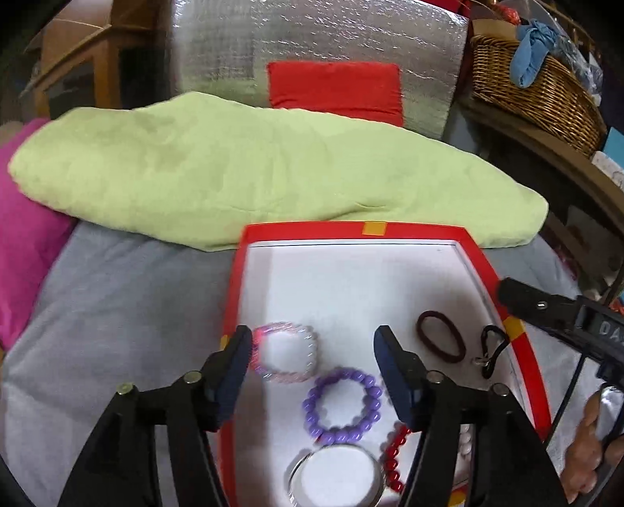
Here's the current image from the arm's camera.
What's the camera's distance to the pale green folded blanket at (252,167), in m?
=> 0.243 m
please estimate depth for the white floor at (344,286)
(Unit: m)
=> 0.223 m
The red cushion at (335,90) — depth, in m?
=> 0.592 m
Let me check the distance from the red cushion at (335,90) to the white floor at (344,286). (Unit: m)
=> 0.632 m
